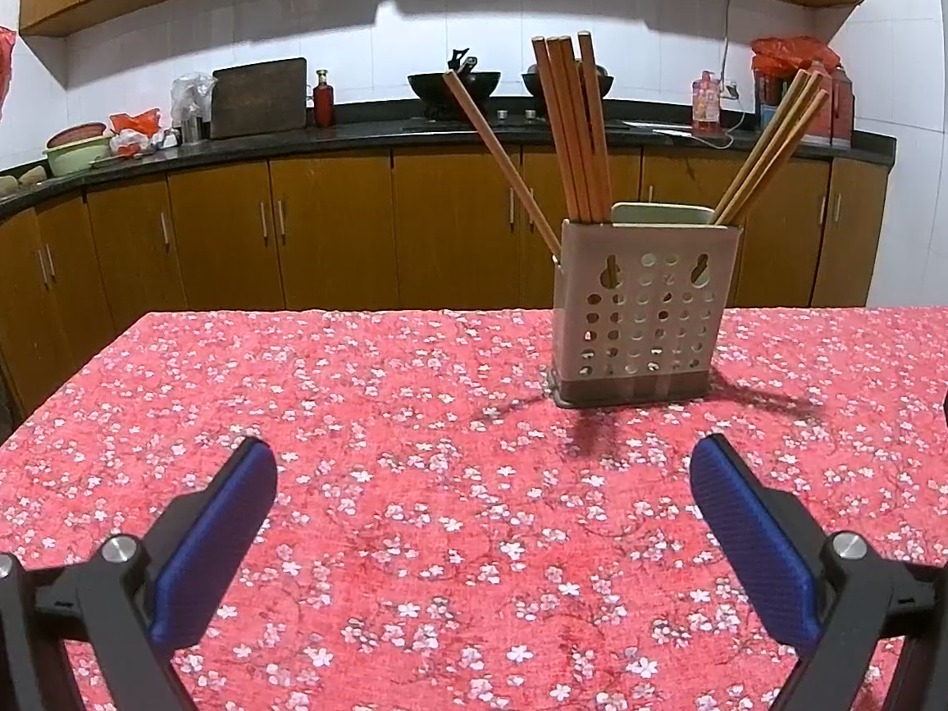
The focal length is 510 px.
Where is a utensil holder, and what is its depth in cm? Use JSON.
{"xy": [644, 284], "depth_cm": 34.1}
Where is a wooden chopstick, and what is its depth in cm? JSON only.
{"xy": [603, 151], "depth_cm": 28.0}
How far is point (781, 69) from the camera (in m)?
1.732
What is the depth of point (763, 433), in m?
0.330
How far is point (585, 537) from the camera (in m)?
0.255
